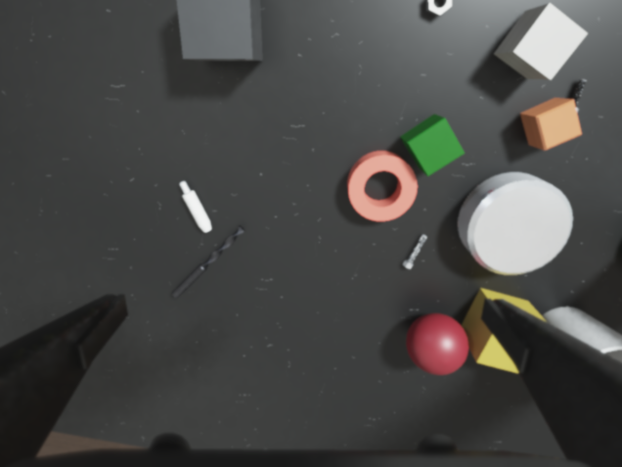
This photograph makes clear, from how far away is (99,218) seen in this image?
372 mm

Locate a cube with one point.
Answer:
(220, 28)

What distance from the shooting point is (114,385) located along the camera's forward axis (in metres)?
0.448

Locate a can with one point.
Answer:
(514, 223)

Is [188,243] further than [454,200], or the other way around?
[188,243]

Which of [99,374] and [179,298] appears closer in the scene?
[179,298]

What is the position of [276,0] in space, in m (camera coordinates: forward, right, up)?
(0.300, -0.026, 0.177)

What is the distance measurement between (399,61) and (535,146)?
5.15 inches

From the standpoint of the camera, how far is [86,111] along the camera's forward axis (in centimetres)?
33.5

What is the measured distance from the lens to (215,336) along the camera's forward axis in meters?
0.419

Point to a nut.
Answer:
(435, 10)

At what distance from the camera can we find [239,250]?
0.380 m

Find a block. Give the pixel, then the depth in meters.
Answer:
(432, 144), 0.305 meters

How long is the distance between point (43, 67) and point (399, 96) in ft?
0.957

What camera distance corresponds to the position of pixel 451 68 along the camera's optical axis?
1.031 ft

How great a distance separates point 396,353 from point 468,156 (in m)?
0.215

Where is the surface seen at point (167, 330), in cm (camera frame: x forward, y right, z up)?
(41.8, -15.1, -10.2)

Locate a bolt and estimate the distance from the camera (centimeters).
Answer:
(415, 252), 36.9 centimeters

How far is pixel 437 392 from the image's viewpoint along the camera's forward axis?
438mm

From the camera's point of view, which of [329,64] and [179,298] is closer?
[329,64]

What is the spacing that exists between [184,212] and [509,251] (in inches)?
11.37

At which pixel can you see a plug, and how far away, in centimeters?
(196, 208), 35.4 centimeters

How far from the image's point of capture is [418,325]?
37.2cm
